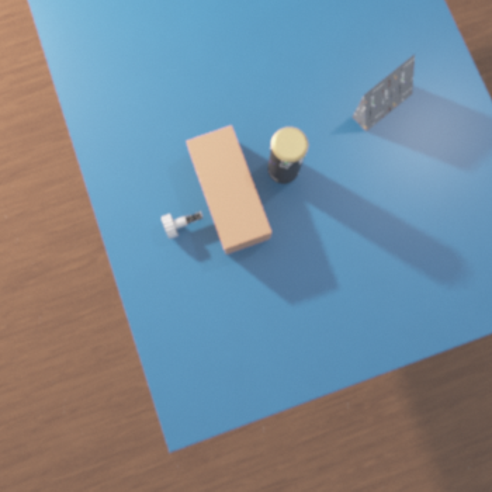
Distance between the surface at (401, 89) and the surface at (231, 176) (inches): 12.7
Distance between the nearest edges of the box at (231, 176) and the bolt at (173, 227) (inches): 0.6
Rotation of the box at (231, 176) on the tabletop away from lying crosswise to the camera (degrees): 70
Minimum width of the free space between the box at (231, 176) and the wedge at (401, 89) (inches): 8.1
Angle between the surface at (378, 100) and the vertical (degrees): 21
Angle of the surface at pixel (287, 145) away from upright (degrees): 90
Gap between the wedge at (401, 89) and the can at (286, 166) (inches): 4.9
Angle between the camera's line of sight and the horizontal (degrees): 82
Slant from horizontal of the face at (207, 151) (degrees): 0
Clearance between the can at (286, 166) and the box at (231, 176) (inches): 1.4
